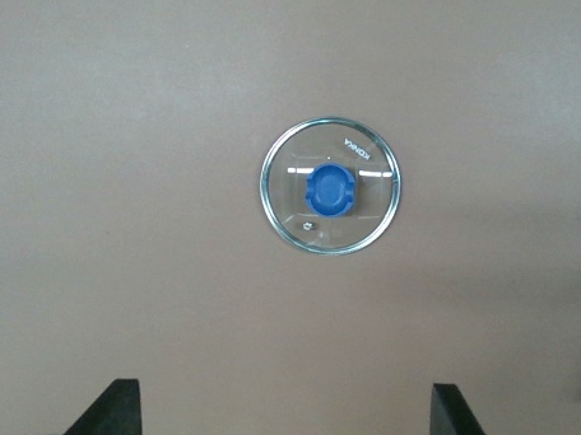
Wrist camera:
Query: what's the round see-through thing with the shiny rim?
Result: a glass lid
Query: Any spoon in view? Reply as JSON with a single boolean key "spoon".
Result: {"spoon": false}
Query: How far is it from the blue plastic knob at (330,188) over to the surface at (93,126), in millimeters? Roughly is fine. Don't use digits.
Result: three hundred twelve millimetres
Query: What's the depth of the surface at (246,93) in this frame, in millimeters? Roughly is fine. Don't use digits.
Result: six hundred ten millimetres
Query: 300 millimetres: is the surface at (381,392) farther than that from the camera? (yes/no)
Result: yes
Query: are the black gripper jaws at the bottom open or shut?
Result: open
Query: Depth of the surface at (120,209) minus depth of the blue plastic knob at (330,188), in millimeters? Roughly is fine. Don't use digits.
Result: ninety-one millimetres
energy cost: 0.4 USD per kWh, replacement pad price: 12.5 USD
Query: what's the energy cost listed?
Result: 0.4 USD per kWh
